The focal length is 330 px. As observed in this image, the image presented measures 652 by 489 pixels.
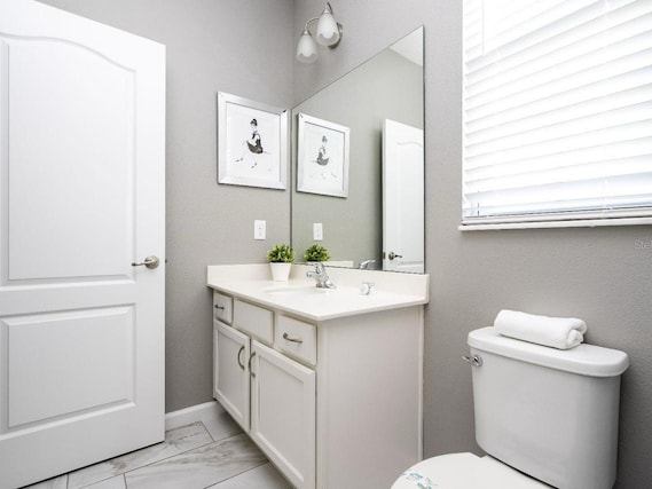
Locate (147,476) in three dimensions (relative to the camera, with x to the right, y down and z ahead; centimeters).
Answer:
(-74, 97, 136)

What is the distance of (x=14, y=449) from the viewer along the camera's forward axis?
128 centimetres

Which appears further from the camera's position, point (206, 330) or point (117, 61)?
point (206, 330)

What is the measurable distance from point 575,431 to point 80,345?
1.75m

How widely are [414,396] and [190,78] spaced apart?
1907 millimetres

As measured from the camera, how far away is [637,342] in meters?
0.84

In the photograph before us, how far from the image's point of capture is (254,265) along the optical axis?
1988 mm

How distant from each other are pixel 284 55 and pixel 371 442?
218 centimetres

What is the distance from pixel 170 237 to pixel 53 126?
0.66 metres

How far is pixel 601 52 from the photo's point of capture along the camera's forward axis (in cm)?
89

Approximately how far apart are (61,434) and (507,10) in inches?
91.4

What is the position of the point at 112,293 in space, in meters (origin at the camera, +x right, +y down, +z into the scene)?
(-0.96, 0.22, 1.47)

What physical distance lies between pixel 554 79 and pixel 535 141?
17 cm

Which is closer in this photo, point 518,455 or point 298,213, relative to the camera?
point 518,455

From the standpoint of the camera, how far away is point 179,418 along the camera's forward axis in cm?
174

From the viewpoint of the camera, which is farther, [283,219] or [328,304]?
[283,219]

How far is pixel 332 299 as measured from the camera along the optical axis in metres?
1.28

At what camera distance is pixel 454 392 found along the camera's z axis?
4.00ft

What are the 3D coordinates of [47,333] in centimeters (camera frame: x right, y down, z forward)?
(-114, 37, 133)

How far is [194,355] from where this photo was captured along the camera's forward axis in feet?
5.92

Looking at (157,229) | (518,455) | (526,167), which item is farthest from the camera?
(157,229)

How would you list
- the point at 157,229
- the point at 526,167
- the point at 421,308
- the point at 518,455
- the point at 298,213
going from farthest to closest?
the point at 298,213, the point at 157,229, the point at 421,308, the point at 526,167, the point at 518,455

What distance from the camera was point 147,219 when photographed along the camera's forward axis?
60.7 inches
